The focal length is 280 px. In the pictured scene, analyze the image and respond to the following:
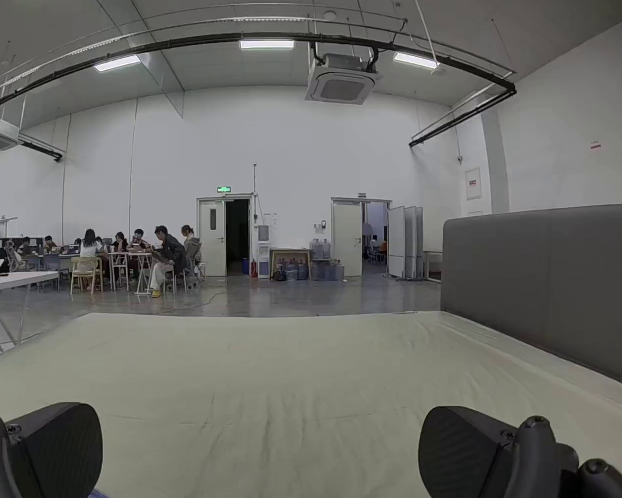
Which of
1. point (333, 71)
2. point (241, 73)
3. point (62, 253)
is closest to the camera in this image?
point (333, 71)

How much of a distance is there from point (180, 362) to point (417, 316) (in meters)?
1.129

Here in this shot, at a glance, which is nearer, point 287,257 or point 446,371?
point 446,371

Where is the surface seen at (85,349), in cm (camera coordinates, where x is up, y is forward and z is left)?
(-34.5, 73.0, 78.0)

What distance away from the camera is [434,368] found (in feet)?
2.487

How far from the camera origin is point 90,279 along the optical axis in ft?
14.487

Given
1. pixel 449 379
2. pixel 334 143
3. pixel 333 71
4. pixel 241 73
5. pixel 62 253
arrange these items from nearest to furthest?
pixel 449 379
pixel 333 71
pixel 62 253
pixel 241 73
pixel 334 143

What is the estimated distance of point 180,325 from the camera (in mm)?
1130

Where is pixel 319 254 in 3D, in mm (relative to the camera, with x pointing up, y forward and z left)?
(-135, 7170, -224)

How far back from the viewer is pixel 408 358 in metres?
0.840

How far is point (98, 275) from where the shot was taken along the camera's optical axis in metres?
4.518

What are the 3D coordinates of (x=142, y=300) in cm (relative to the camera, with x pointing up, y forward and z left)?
(-82.1, 398.1, 272.0)

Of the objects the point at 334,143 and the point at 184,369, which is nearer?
the point at 184,369

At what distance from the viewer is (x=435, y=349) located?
907 mm

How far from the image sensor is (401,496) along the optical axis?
0.299 m

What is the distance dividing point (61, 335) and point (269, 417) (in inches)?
38.62

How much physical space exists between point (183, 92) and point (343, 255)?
6461 mm

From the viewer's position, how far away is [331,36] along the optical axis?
3.301 meters

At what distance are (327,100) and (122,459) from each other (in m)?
5.172

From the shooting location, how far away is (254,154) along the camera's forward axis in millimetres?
7280

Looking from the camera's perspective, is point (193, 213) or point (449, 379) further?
point (193, 213)

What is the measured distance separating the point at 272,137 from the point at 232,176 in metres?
1.547

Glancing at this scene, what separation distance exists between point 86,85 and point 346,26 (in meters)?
6.536
